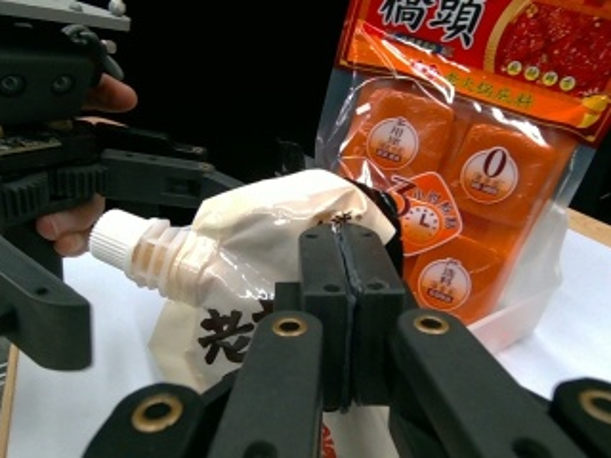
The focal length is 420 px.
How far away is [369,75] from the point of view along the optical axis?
288mm

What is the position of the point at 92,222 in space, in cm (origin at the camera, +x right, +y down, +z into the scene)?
(-9.6, -0.3, 18.6)

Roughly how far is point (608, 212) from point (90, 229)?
172.3 cm

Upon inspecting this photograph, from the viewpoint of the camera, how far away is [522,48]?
0.267 m

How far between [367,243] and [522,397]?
4.9cm

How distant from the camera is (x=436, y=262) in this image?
11.19 inches

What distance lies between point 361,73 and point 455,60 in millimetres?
62

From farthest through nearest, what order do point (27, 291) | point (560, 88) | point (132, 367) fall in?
point (132, 367) > point (560, 88) > point (27, 291)

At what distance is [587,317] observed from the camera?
0.320 m

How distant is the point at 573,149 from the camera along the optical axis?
0.890ft

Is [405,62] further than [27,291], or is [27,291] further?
[405,62]

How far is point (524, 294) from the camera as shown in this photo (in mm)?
300

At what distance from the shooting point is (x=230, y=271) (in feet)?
0.356

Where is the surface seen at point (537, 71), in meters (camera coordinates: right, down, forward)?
(0.151, -0.103, 0.270)

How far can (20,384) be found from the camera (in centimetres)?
28.6

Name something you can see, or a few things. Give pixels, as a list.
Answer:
- clear plastic tray (516,323)

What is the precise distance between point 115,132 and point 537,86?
258 millimetres

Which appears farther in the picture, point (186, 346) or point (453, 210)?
point (453, 210)
